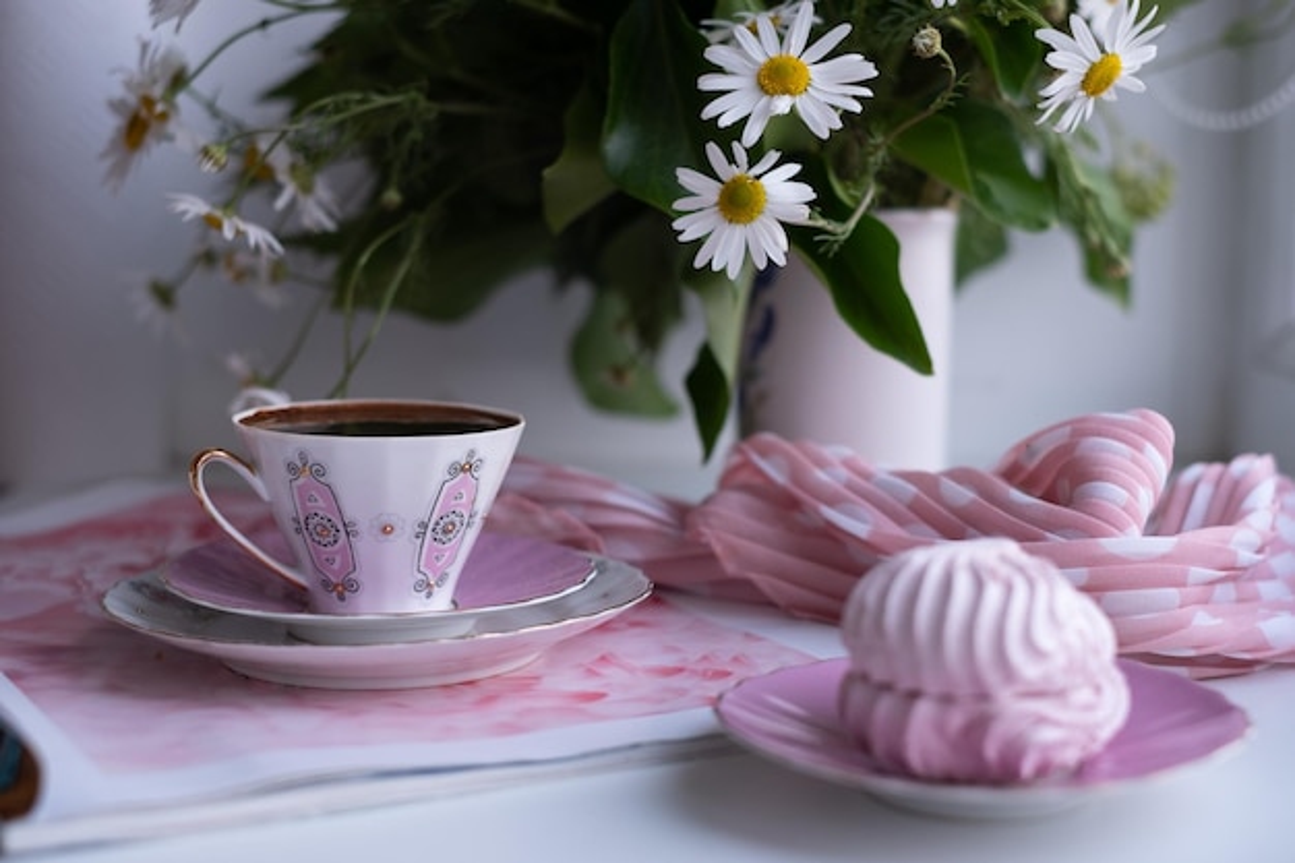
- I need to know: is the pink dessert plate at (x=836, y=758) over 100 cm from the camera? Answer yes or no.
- no
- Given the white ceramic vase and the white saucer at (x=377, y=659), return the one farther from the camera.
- the white ceramic vase
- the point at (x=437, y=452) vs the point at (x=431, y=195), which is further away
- the point at (x=431, y=195)
